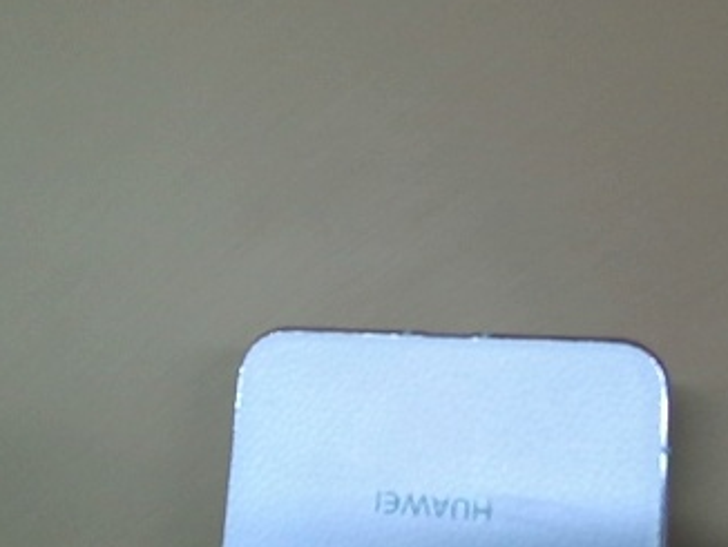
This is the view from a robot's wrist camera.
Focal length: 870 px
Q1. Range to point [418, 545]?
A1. It's about 5.4 inches away.

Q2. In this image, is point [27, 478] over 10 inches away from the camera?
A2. No

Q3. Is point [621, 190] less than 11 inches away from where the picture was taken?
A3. Yes

